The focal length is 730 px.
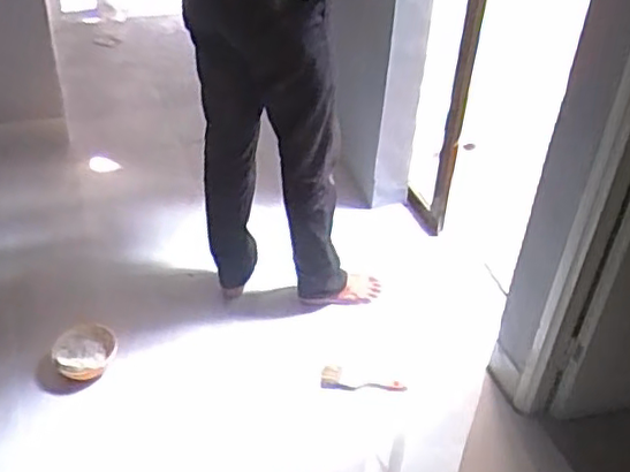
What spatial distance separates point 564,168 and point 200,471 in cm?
101.8

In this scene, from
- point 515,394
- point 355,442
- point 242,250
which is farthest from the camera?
point 242,250

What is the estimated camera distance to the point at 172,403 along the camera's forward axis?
1.689m

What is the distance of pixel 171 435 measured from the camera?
164.1 cm

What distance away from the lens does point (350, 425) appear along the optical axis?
163.6 cm

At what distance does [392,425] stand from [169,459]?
49.8 cm

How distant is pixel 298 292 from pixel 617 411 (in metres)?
0.820

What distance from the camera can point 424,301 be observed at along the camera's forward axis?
6.618ft

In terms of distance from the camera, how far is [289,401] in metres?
1.675

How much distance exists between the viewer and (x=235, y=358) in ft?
5.734

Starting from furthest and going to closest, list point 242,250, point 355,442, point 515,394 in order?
point 242,250 → point 515,394 → point 355,442

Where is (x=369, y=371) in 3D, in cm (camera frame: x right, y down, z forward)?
(13.0, 32.7, 177.6)

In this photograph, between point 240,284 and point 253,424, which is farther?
point 240,284

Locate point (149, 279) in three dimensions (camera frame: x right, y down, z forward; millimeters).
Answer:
(-472, 123, 2070)

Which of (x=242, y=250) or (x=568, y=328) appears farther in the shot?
(x=242, y=250)

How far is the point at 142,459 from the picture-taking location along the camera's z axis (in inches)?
62.49

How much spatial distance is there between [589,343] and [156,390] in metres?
0.988

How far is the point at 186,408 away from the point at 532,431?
81.1cm

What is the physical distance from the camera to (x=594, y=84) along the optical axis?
1.420 meters

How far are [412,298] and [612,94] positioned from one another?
31.89 inches

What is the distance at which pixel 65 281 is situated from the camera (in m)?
1.991

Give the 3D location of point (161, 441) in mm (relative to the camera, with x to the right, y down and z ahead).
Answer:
(-343, 460, 1627)

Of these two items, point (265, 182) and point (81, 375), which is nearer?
point (81, 375)
